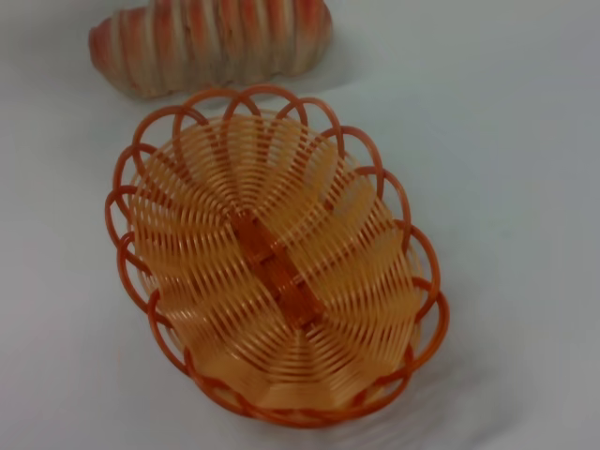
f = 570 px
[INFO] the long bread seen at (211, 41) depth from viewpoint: 330 mm
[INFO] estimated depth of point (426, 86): 344 mm
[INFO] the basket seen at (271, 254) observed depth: 278 mm
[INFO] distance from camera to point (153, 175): 277 mm
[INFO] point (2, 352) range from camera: 265 mm
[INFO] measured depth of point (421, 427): 237 mm
